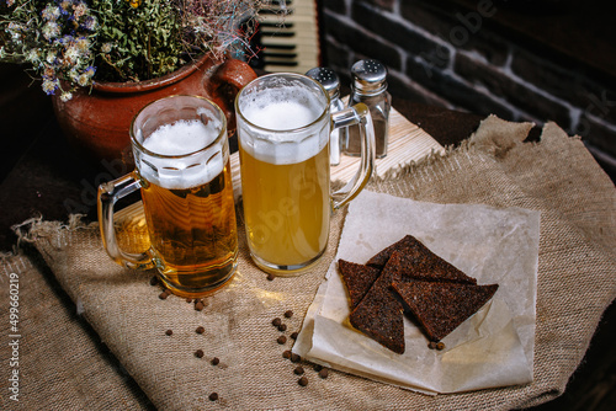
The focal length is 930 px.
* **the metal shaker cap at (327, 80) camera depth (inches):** 36.3
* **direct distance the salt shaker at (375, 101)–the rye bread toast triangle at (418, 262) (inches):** 7.5
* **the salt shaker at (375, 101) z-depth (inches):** 36.5
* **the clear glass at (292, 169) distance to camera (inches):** 29.5
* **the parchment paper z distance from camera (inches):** 33.4
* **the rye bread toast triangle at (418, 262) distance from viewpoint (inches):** 32.2
